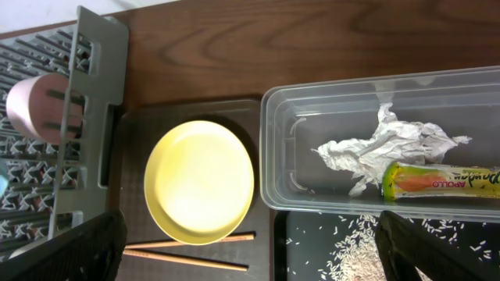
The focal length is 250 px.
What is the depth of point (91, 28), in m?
0.422
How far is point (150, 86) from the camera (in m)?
0.464
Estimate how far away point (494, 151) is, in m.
0.292
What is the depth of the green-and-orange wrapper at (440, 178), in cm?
28.3
